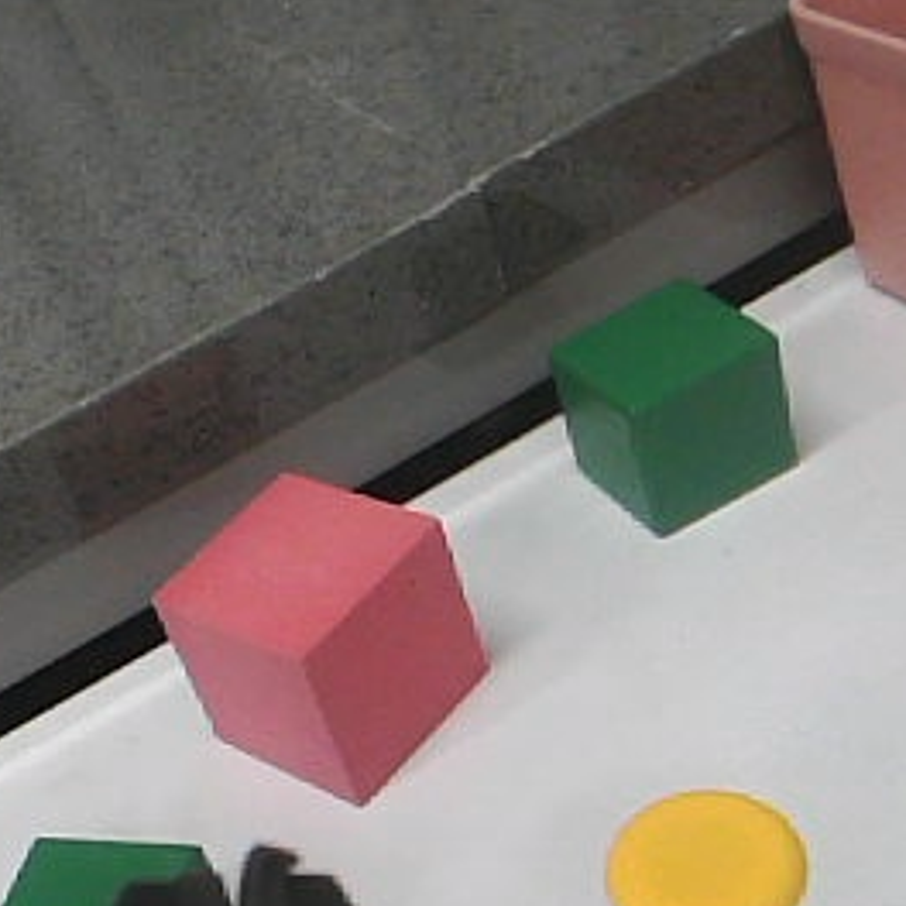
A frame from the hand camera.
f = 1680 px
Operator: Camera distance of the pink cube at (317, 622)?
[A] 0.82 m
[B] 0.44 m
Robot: [B] 0.44 m
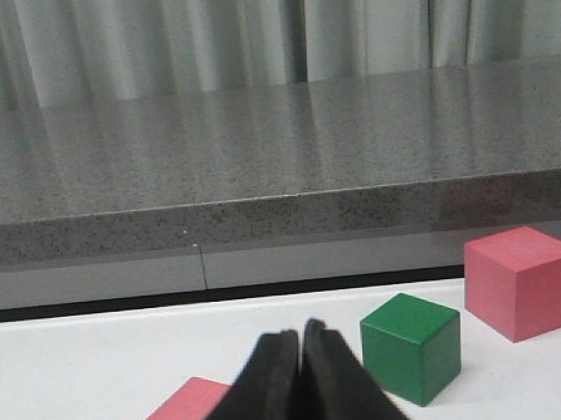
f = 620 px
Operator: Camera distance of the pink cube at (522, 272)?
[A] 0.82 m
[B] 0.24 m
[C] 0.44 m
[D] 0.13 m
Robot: [C] 0.44 m
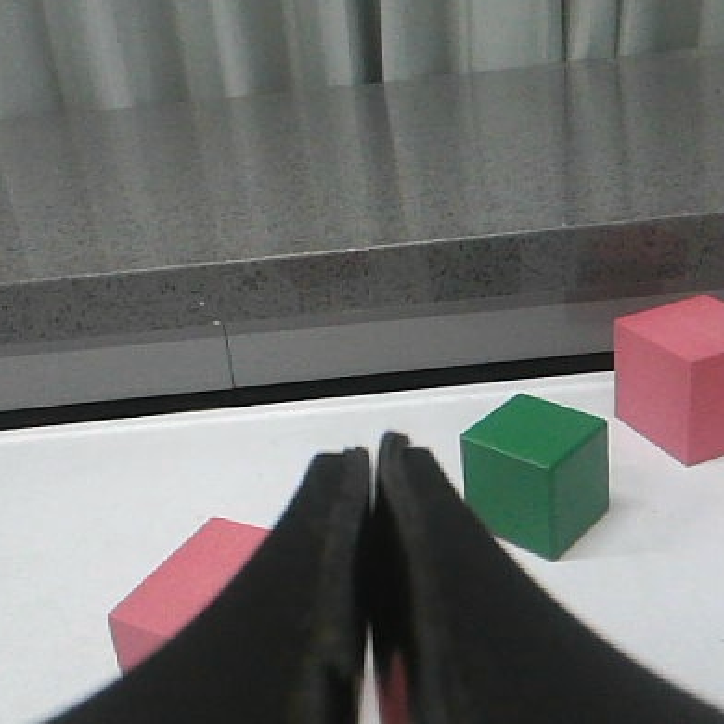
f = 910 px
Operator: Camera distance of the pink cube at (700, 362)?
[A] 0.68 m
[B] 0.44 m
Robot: [B] 0.44 m
